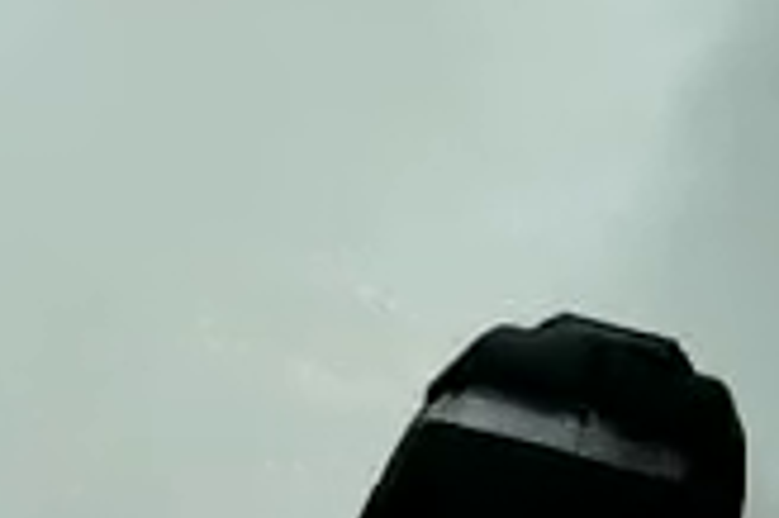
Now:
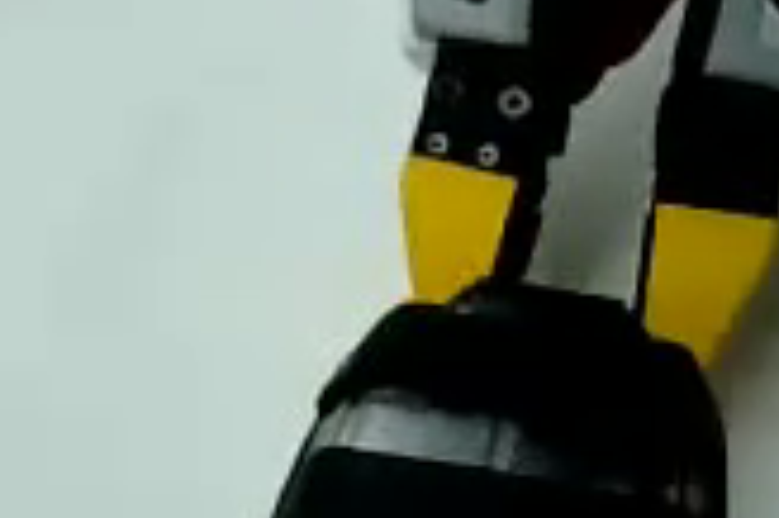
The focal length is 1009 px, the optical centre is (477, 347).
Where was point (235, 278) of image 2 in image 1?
[371, 273]
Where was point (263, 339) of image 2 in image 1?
[390, 326]
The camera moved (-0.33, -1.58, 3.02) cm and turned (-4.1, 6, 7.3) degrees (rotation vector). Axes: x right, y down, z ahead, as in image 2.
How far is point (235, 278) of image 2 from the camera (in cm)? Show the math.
Match in image 1: (371, 273)
Lens distortion: small
With the camera's turn undone = (371, 273) rotated by (4.1, -6, -7.3) degrees = (248, 219)
Shift in y = 219 - 278 = -59 px
Pixels from centre = 219 - 347 = -128 px
Depth = (focal length * move down - pixels from centre * move ahead) / shift = (1009 * (-1.58) - (-128) * 3.02) / (-59) = (-1594.22 - (-386.56)) / (-59) = -1207.66 / (-59) = 20.5 cm
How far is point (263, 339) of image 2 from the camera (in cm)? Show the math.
Match in image 1: (390, 326)
Lens distortion: small
With the camera's turn undone = (390, 326) rotated by (4.1, -6, -7.3) degrees = (275, 271)
Shift in y = 271 - 339 = -68 px
Pixels from centre = 271 - 347 = -76 px
Depth = (focal length * move down - pixels from centre * move ahead) / shift = (1009 * (-1.58) - (-76) * 3.02) / (-68) = (-1594.22 - (-229.52)) / (-68) = -1364.7 / (-68) = 20.1 cm
